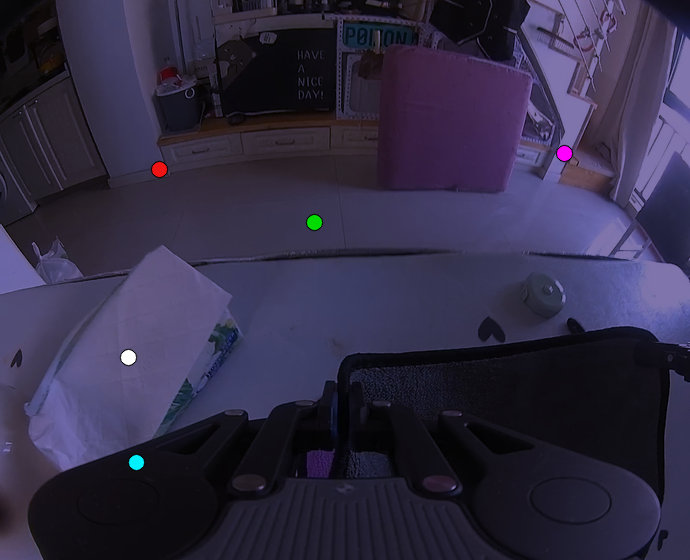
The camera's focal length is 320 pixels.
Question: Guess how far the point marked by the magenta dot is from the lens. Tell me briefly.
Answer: Somewhere near 1.6 metres.

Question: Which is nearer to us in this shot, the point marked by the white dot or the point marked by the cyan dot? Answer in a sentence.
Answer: The point marked by the cyan dot sits closer.

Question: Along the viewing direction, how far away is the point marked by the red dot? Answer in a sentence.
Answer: Its depth is about 1.5 metres.

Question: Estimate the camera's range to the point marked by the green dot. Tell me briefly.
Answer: 1.4 metres, roughly.

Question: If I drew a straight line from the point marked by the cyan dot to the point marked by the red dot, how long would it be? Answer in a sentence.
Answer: That's roughly 2.0 metres.

